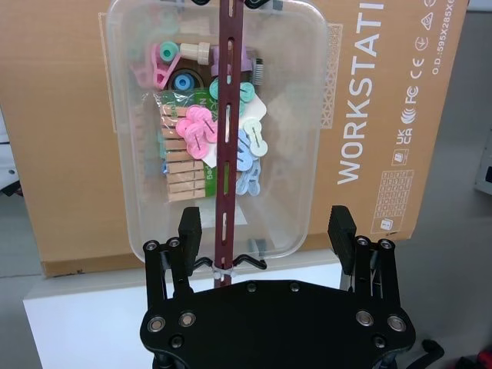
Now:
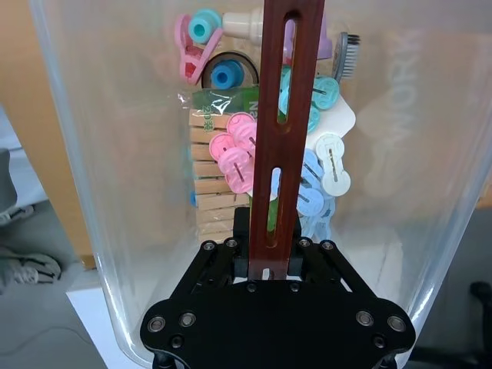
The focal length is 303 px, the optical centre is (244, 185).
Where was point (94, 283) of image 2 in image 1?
[56, 290]
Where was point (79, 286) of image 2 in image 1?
[38, 294]
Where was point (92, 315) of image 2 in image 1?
[47, 326]
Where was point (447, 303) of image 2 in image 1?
hidden
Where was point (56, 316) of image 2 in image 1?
out of view
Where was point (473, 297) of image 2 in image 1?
hidden
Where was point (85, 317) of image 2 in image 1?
[38, 329]
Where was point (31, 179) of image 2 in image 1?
out of view
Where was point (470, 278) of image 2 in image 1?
hidden
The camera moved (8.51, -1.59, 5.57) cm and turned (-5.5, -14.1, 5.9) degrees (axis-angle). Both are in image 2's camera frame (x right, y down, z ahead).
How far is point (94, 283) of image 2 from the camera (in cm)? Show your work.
In image 1: (56, 290)
Lens distortion: small
With the camera's turn undone = (56, 290) rotated by (5.5, 14.1, -5.9) degrees = (159, 262)
Parallax in x = 159 - 94 = 65 px
Pixels from centre = 159 - 244 = -85 px
Depth = (focal length × move right - pixels from centre × move ahead) / parallax = (303 × 8.51 - (-85) × 5.57) / 65 = (2578.53 - (-473.45)) / 65 = 3051.98 / 65 = 47.0 cm
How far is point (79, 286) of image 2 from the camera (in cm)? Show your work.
In image 1: (38, 294)
Lens distortion: small
With the camera's turn undone = (38, 294) rotated by (5.5, 14.1, -5.9) degrees = (146, 266)
Parallax in x = 146 - 79 = 67 px
Pixels from centre = 146 - 244 = -98 px
Depth = (focal length × move right - pixels from centre × move ahead) / parallax = (303 × 8.51 - (-98) × 5.57) / 67 = (2578.53 - (-545.86)) / 67 = 3124.39 / 67 = 46.6 cm
